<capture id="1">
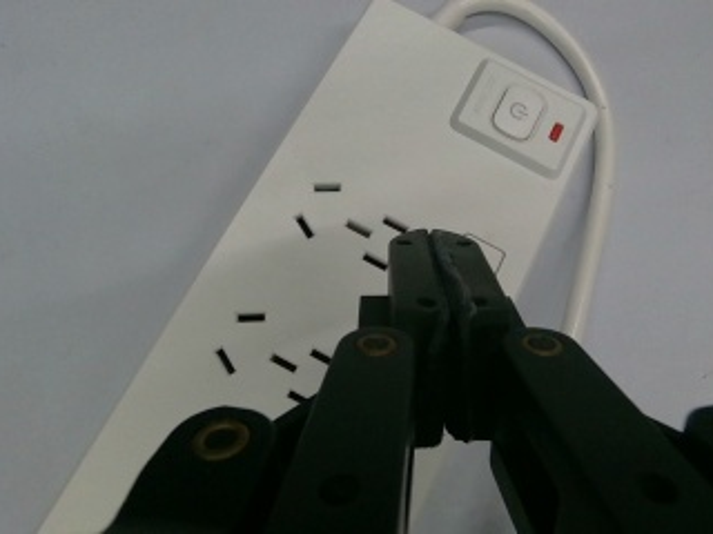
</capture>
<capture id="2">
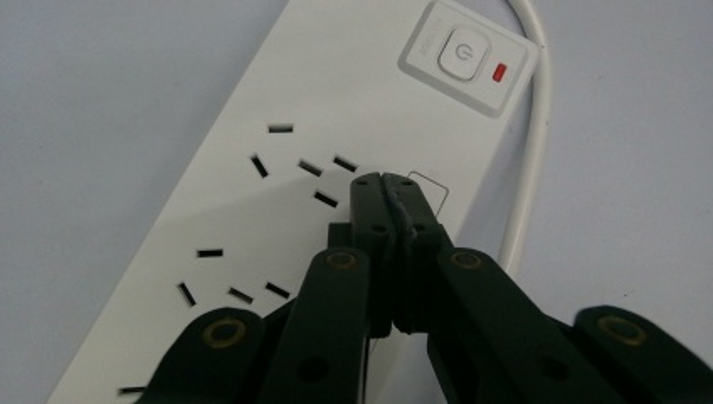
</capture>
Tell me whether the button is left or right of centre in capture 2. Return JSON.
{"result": "right"}
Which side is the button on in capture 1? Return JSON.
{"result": "right"}
